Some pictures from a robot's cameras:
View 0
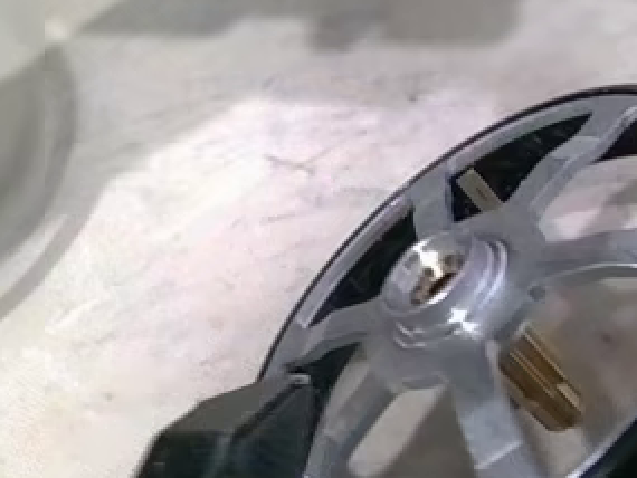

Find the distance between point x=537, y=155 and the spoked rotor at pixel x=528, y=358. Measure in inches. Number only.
1.5
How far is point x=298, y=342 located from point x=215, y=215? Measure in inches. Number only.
3.3
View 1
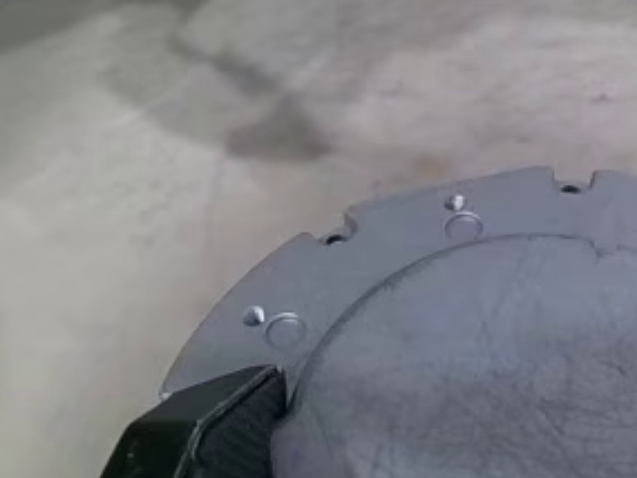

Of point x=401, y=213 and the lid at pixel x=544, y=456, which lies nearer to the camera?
lid at pixel x=544, y=456
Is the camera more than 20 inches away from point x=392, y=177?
no
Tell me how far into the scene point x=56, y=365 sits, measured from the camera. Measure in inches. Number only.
7.0
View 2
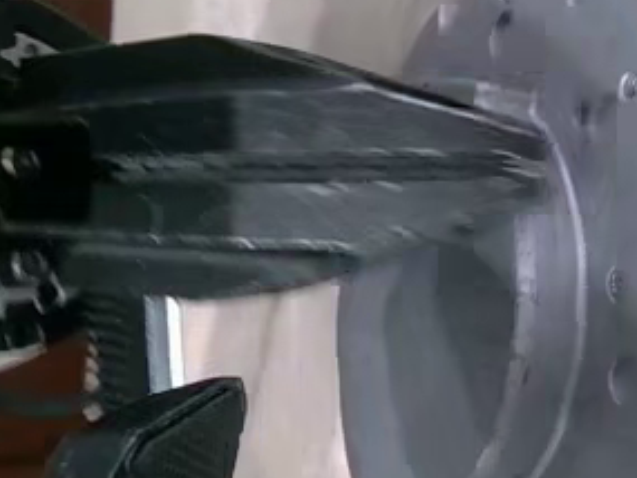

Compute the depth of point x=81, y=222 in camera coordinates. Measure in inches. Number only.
4.9
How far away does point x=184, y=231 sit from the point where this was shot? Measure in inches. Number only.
4.7
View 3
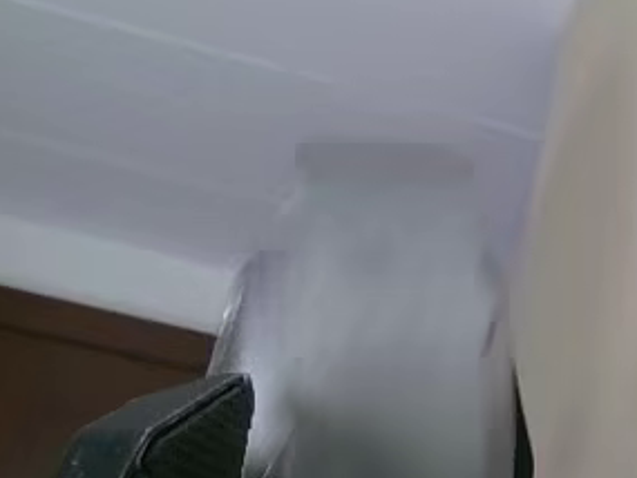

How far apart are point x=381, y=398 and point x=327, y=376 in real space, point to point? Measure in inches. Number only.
0.3
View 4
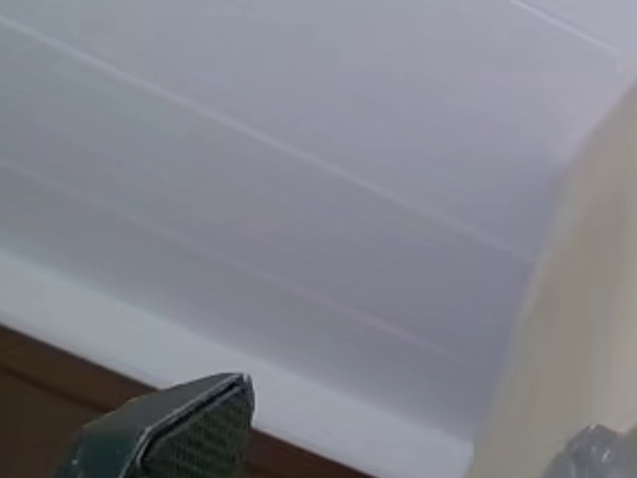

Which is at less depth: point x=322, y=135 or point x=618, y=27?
point x=618, y=27
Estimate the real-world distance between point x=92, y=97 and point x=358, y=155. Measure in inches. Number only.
11.5
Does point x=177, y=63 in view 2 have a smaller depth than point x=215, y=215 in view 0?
yes
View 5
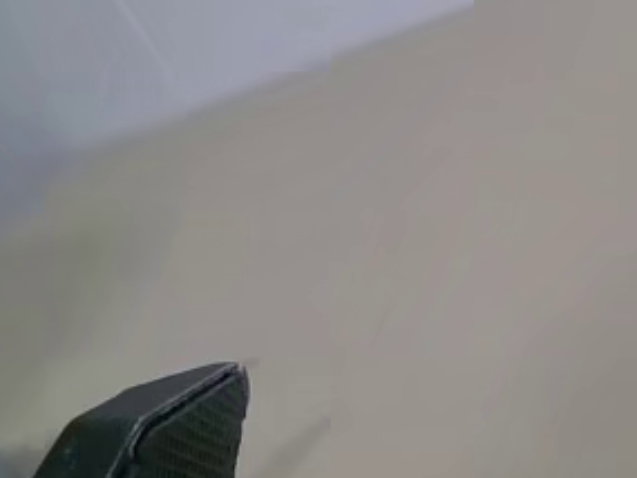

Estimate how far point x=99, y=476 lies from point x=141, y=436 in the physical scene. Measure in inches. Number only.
0.2
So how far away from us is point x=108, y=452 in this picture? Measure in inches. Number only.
2.9
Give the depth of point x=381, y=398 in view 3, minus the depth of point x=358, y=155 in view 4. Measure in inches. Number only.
-33.1
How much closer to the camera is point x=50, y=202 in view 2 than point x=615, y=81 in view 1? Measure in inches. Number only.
2.2
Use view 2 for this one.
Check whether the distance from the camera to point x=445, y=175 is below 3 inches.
no
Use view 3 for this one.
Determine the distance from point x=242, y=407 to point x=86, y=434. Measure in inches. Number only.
0.9
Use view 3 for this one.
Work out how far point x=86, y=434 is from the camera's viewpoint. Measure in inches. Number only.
3.2
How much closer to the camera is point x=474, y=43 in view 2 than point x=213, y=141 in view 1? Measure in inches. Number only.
3.3
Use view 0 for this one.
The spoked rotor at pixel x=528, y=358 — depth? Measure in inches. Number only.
4.7
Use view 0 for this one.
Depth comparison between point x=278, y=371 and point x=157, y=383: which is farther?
point x=157, y=383
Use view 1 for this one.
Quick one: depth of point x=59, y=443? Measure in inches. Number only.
6.5
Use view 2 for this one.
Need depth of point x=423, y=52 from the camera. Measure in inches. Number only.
5.4
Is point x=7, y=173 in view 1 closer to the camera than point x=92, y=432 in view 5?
no
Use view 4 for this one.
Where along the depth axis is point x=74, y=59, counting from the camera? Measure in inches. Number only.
39.1
